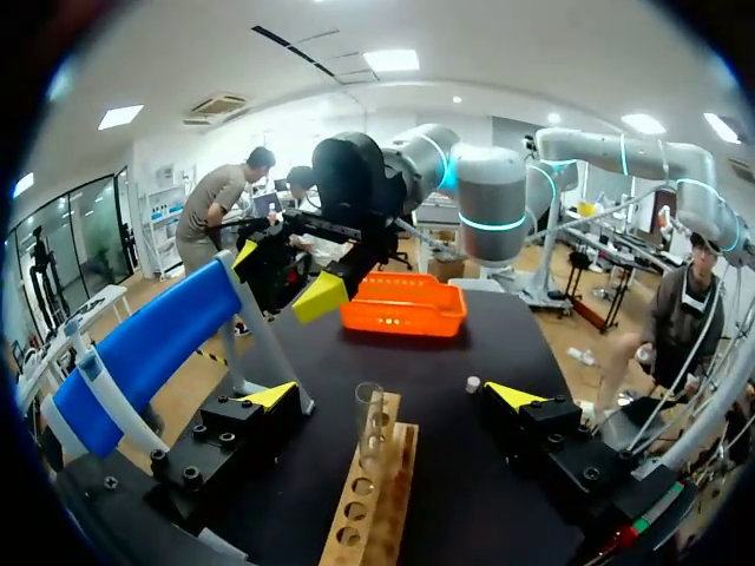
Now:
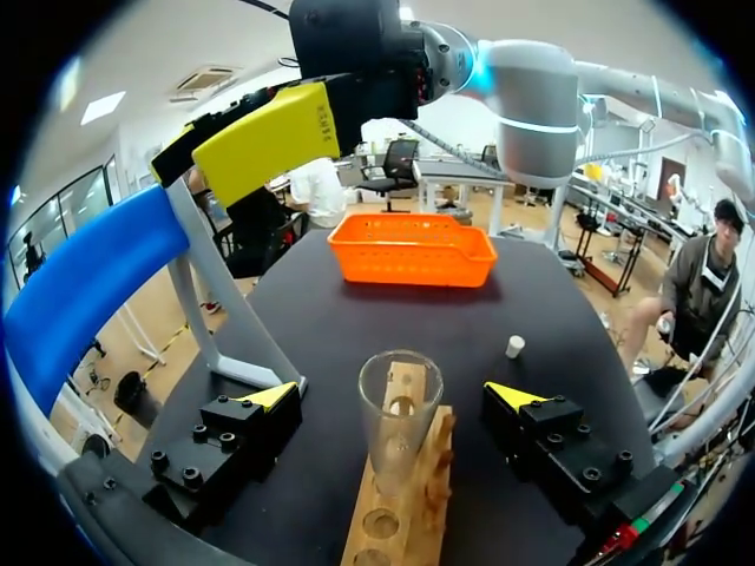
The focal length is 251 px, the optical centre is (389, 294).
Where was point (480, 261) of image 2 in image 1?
[452, 316]
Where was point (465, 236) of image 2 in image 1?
[443, 294]
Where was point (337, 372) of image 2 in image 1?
[337, 398]
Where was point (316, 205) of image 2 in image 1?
[319, 246]
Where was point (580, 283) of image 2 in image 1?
[568, 322]
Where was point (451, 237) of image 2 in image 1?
[430, 295]
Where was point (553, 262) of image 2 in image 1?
[522, 312]
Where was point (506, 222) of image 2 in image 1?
hidden
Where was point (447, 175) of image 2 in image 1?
[440, 222]
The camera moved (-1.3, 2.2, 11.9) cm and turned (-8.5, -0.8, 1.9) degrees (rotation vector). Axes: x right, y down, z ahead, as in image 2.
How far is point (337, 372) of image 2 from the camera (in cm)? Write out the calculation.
Same point in image 1: (337, 398)
Lens distortion: too large to triangulate
Estimated depth ≈ 30.6 cm
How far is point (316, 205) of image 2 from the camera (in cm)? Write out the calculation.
Same point in image 1: (319, 246)
Lens distortion: too large to triangulate
Estimated depth ≈ 164.1 cm
